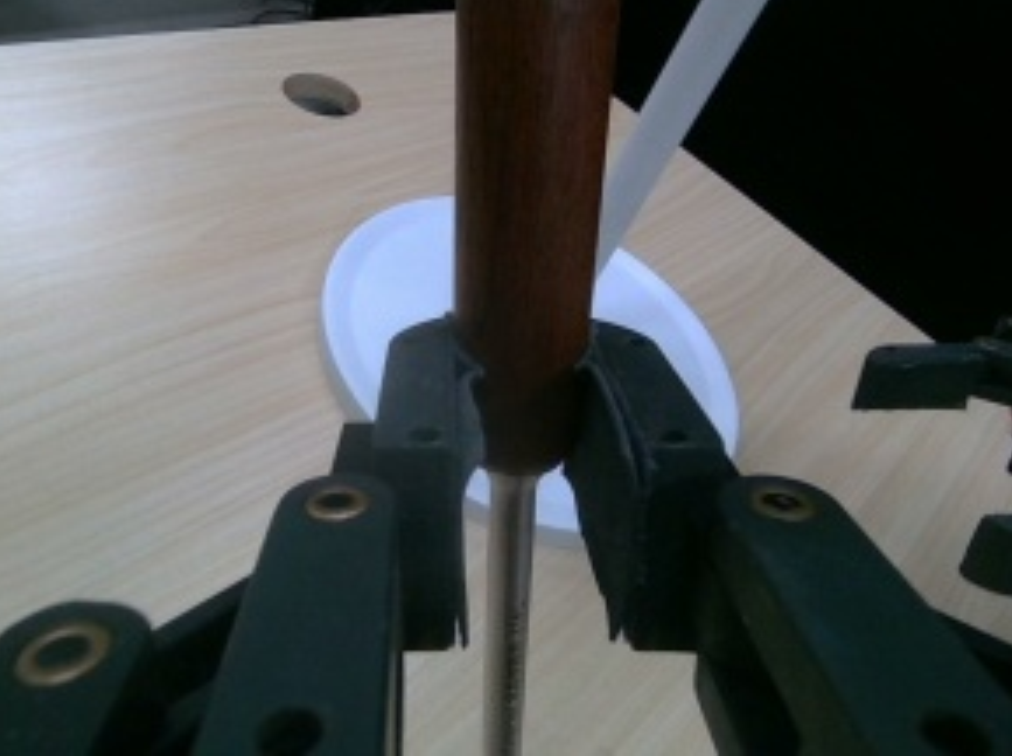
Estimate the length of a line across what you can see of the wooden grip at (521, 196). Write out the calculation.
True size ~ 1.7 cm
Edges: (456, 196), (600, 196)
Apparent size = 600 - 456 = 144 px
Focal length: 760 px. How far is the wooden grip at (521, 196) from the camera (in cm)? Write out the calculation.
Depth = focal length * true size / apparent size = 760 * 1.7 / 144 = 9.0 cm
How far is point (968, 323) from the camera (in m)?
0.70
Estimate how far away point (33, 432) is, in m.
0.27
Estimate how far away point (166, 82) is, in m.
0.43
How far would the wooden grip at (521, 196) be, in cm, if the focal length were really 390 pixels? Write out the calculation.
Depth = focal length * true size / apparent size = 390 * 1.7 / 144 = 4.6 cm
